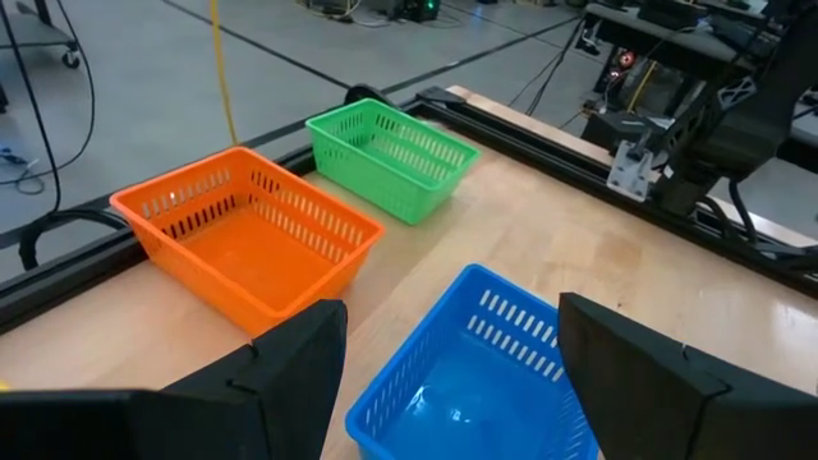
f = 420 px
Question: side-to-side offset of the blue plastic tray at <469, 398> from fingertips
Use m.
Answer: right by 0.028 m

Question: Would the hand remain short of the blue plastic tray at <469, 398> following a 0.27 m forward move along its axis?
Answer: nope

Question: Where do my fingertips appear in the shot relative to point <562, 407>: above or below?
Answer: above

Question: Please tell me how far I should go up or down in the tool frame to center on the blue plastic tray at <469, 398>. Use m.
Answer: down by 0.142 m

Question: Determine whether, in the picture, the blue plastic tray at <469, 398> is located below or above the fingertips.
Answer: below

